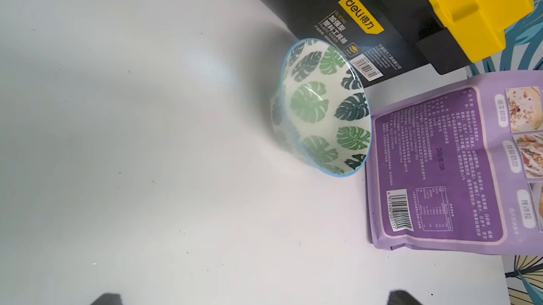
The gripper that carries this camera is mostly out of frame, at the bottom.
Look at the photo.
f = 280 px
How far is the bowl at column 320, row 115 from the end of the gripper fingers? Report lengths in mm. approx 241 mm
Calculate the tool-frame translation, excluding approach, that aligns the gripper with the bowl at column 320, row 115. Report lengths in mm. right 76 mm / down 23 mm
